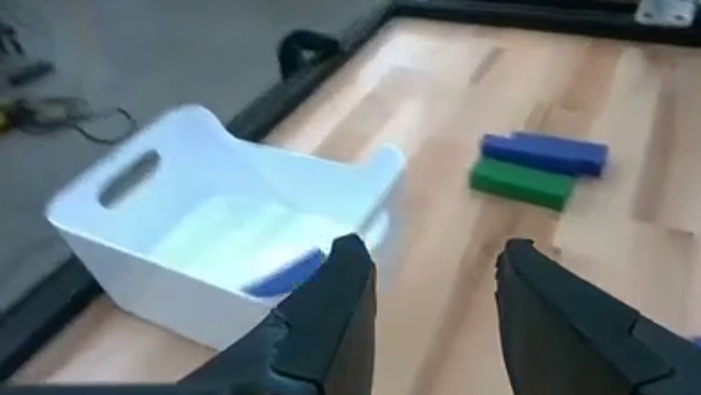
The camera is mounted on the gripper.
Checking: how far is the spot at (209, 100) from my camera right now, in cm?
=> It's roughly 240.9 cm from the lens.
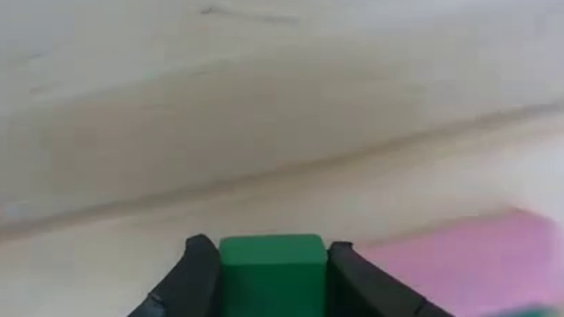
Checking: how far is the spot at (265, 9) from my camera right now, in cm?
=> It's roughly 11.4 cm from the lens.
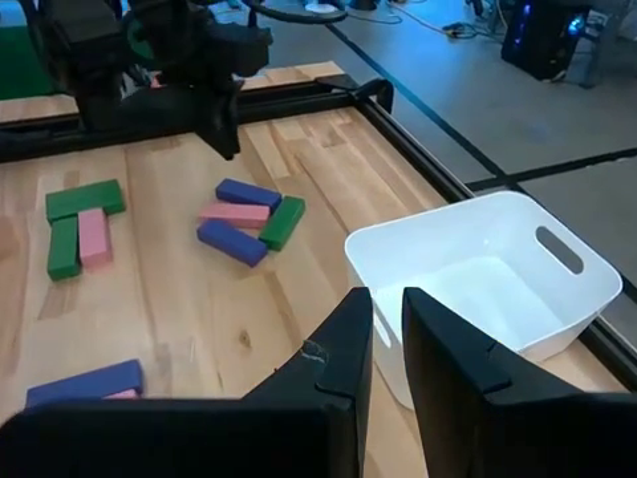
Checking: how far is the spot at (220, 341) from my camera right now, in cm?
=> It's roughly 37.6 cm from the lens.
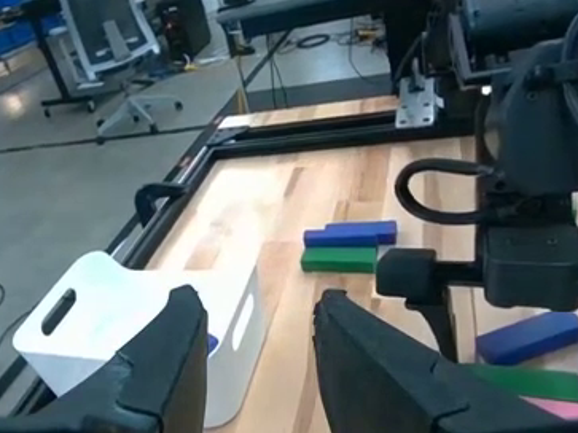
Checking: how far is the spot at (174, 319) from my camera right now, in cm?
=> It's roughly 8.7 cm from the lens.
